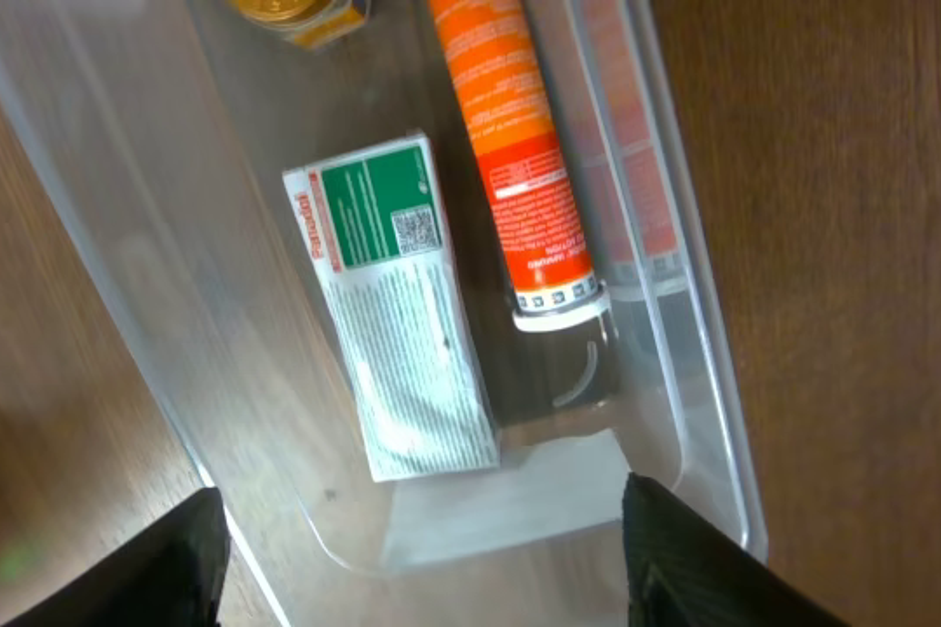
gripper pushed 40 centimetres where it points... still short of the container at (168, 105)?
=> nope
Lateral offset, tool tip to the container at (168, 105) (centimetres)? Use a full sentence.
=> Relative to the jaws, the side-to-side position of the container at (168, 105) is 9 centimetres left.
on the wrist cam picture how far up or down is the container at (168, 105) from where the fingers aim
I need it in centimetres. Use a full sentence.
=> The gripper's vertical error to the container at (168, 105), expressed in its own frame, is 5 centimetres up.
